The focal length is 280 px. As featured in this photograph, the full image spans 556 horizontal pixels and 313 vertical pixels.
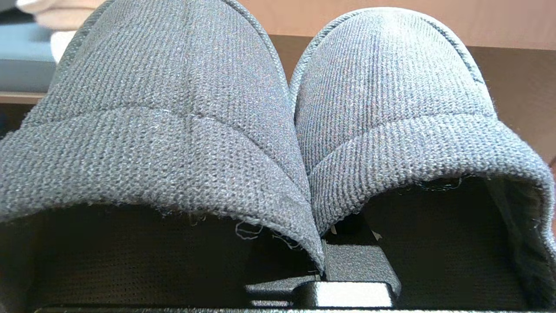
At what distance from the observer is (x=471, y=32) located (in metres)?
0.589

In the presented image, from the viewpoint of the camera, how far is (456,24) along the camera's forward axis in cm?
57.7
